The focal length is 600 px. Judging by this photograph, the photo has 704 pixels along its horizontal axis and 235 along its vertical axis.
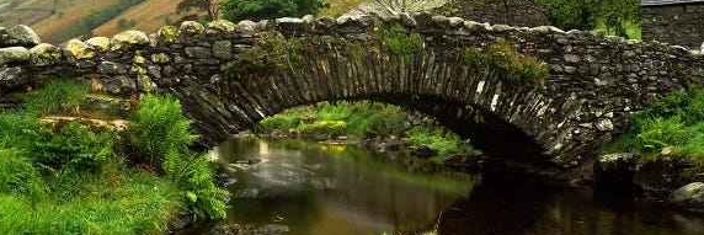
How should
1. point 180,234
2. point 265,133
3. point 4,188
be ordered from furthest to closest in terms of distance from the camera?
point 265,133
point 180,234
point 4,188

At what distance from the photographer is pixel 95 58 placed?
8173 mm

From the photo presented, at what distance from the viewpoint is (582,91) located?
12.3m

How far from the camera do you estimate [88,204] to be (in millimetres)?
6276

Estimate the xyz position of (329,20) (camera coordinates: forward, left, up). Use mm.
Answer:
(9671, 368, 1569)

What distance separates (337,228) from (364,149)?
1184cm

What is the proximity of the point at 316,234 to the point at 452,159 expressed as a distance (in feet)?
29.5

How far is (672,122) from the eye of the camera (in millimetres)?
11999

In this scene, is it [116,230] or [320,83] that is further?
[320,83]

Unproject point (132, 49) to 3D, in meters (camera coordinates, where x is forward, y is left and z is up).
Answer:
(8.39, 3.07, 0.95)

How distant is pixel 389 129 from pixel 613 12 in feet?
48.0

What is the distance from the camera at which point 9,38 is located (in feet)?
28.4

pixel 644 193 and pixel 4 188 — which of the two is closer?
pixel 4 188

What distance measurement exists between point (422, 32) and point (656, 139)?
203 inches

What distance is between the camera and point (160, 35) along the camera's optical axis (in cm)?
861

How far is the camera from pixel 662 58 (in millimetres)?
12807

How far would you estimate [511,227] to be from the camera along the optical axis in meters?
9.48

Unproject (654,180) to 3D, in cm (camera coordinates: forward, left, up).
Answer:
(1120, -567, -118)

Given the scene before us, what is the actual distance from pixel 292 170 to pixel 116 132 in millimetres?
9154

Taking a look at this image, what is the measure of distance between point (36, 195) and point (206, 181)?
90.9 inches

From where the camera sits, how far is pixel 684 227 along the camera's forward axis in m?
9.17

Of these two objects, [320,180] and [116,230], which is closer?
[116,230]

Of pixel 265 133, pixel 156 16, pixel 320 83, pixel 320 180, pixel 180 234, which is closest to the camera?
pixel 180 234
